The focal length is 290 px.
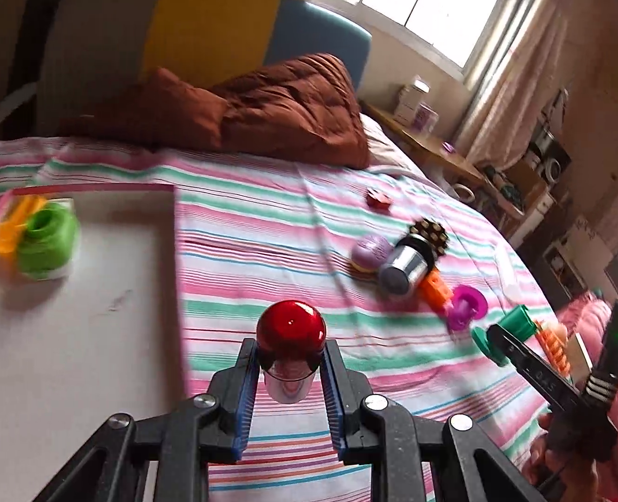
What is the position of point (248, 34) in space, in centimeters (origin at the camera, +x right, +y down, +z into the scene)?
(-17.0, -67.8, 68.3)

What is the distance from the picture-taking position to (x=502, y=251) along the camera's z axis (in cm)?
53.0

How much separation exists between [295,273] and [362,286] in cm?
7.6

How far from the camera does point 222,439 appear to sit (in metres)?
0.06

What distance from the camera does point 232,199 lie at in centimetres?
31.1

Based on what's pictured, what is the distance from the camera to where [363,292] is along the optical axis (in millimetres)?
288

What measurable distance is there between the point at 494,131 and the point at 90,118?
6.135 ft

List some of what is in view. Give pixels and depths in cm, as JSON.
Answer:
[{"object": "orange block", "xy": [437, 294], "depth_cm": 31.9}, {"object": "lilac ball", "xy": [372, 252], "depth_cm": 30.2}, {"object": "brown quilt", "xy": [271, 110], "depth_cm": 39.9}, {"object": "magenta spool", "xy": [467, 307], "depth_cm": 29.9}, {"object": "shiny red round cap", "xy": [290, 329], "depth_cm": 9.9}, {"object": "green pot", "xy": [48, 237], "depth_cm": 13.8}]

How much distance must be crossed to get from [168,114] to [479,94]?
1810 mm

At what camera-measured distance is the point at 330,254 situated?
0.30 meters

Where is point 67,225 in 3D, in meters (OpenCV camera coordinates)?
(-0.179, -0.023, 0.157)

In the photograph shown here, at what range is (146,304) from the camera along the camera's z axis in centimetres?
17.7

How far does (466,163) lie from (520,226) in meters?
1.15

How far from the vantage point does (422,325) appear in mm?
289

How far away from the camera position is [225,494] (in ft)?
0.36

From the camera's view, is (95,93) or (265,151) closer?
(265,151)

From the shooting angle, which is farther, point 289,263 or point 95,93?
point 95,93

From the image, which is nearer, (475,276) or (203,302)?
(203,302)
